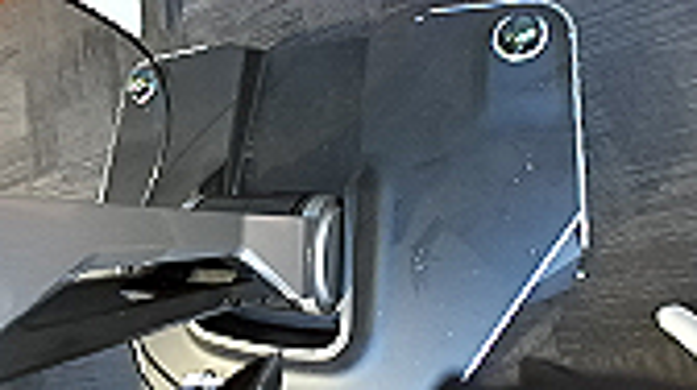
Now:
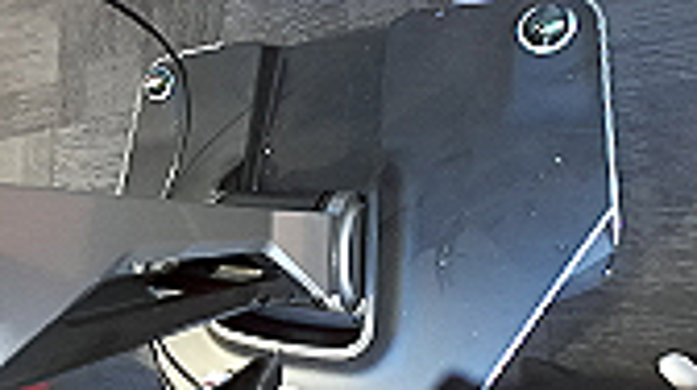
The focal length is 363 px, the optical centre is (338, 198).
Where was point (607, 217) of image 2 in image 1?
[575, 222]
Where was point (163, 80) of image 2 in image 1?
[147, 81]
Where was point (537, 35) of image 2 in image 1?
[512, 43]
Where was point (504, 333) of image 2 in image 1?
[476, 335]
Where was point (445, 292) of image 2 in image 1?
[421, 295]
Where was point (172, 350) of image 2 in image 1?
[151, 350]
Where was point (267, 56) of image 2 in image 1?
[250, 59]
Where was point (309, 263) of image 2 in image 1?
[283, 267]
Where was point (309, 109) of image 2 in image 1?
[291, 113]
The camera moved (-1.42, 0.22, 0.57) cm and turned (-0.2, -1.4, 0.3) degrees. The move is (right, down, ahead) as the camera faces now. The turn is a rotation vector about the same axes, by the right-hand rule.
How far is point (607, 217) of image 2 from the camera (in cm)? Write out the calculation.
Same point in image 1: (575, 222)
Lens distortion: small
With the camera's turn undone = (575, 222) rotated by (0.2, 1.4, -0.3) degrees = (588, 220)
Parallax in x = 588 − 607 = -19 px
Pixels from centre = 588 − 338 = 250 px
Depth = (focal length × move right − pixels from centre × move ahead) ÷ parallax = (363 × (-1.42) − 250 × 0.57) ÷ (-19) = (-515.46 − 142.5) ÷ (-19) = -657.96 ÷ (-19) = 34.6 cm
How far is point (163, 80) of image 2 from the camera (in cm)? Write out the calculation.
Same point in image 1: (147, 81)
Lens distortion: small
With the camera's turn undone = (147, 81) rotated by (0.2, 1.4, -0.3) degrees = (157, 82)
Parallax in x = 157 − 163 = -6 px, too small to triangulate
Depth ≈ 56.6 cm
